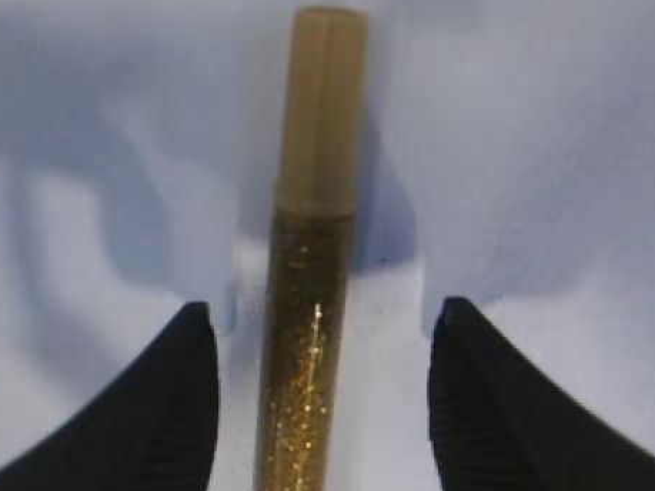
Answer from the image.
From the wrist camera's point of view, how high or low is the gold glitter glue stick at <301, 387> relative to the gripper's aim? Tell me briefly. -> 1.3 cm down in the tool frame.
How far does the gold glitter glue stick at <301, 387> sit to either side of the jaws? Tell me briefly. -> 0.3 cm to the left to line up with the gold glitter glue stick at <301, 387>.
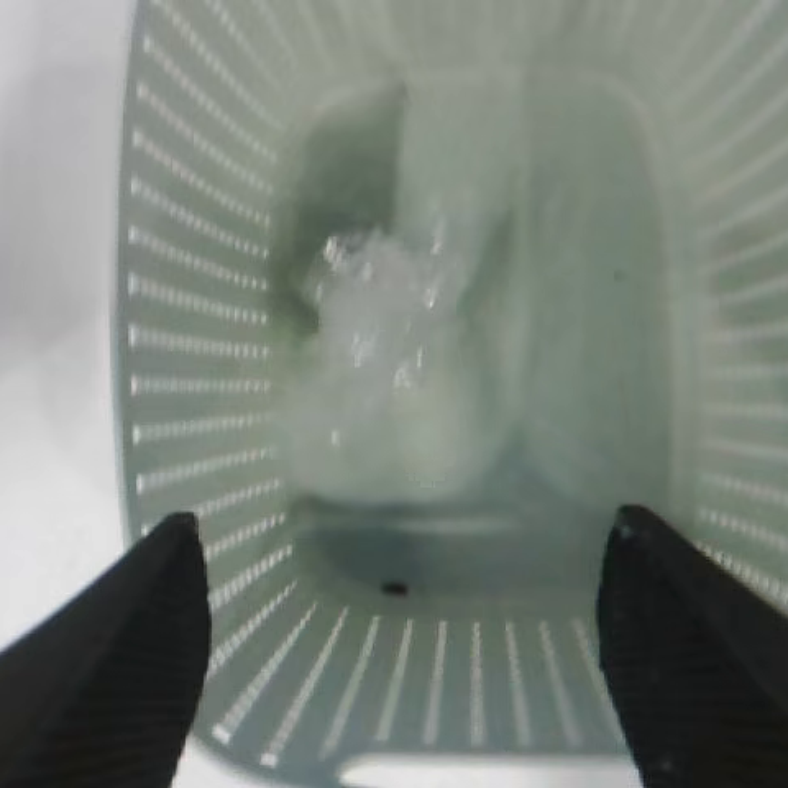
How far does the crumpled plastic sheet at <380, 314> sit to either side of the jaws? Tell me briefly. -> 0.4 cm to the left to line up with the crumpled plastic sheet at <380, 314>.
